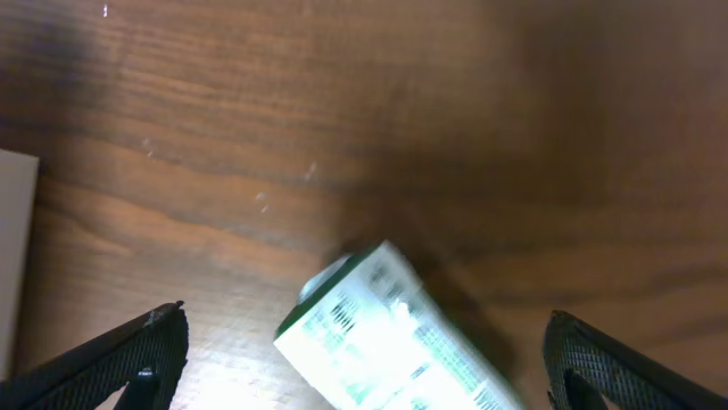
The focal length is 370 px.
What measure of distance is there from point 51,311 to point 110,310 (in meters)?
0.030

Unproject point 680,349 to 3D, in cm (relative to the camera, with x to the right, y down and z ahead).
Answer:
(14.1, 6.4, 16.1)

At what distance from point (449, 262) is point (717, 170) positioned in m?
0.129

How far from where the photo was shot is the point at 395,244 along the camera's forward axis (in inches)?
6.73

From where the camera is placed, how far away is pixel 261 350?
6.67 inches

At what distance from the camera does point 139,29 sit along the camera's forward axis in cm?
18.7

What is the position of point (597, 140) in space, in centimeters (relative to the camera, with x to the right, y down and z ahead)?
(11.1, -2.9, 17.1)

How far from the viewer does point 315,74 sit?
181 millimetres

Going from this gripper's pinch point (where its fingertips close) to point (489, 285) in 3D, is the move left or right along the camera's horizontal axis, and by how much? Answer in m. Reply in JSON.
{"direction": "right", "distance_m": 0.059}

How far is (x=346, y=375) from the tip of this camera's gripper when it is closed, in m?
0.048

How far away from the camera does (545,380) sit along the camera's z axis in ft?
0.533

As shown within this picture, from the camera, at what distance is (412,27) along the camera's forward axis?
0.181 metres

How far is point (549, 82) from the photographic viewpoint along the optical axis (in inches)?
6.88

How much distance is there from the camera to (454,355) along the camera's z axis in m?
0.138

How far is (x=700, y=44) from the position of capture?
17.3 cm

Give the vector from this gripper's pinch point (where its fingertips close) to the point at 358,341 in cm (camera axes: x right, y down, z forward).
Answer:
(0.0, 1.4, 3.7)

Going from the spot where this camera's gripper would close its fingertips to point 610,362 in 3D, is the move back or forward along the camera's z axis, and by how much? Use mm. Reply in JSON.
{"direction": "back", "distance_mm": 25}

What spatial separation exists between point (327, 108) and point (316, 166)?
29 mm

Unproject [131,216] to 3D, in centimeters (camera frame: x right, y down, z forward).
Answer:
(-11.2, 0.7, 17.8)

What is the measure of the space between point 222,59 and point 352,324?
14.2 cm

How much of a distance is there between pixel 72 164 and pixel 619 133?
26.5cm

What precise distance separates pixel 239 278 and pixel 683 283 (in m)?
0.201
